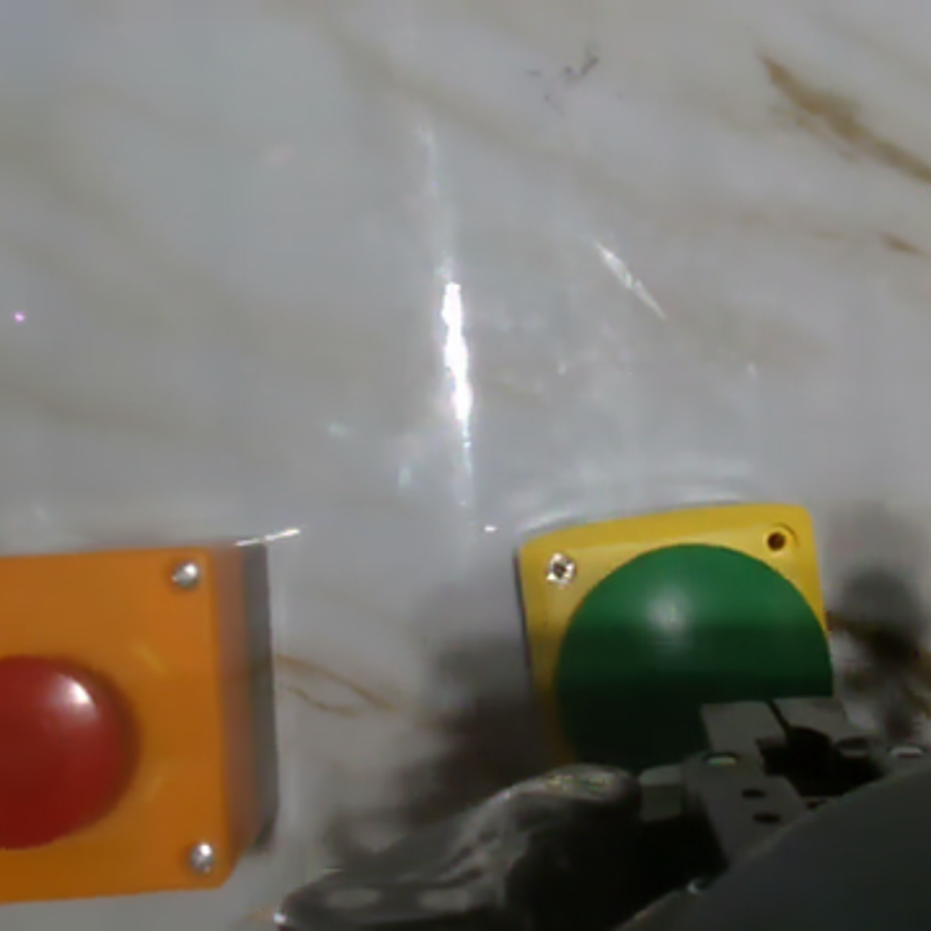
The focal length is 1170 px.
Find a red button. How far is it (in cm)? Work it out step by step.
Position in the image: (27, 727)
Opposite edges: (25, 658), (25, 846)
Apparent size = 846 − 658 = 188 px
Physical size ≈ 3.9 cm
Depth = focal length × physical size ÷ apparent size = 1170 × 3.9 ÷ 188 = 24.3 cm
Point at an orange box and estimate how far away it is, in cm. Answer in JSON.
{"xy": [135, 611], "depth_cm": 26.5}
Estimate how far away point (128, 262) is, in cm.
33.0
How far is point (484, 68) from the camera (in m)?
0.339
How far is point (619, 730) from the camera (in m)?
0.251
